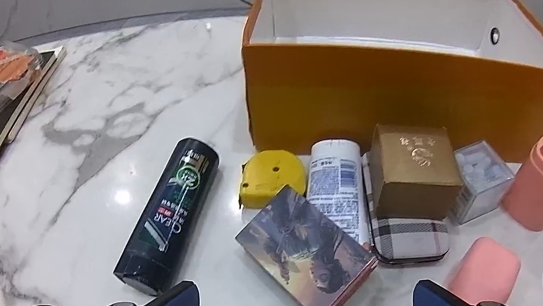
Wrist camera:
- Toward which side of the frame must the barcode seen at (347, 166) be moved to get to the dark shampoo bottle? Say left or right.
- Left.
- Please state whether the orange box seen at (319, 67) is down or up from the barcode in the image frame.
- Up.
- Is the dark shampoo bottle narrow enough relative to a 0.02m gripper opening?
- No.
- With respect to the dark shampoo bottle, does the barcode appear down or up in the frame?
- Up.
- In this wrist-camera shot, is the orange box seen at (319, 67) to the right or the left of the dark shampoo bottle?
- Right.
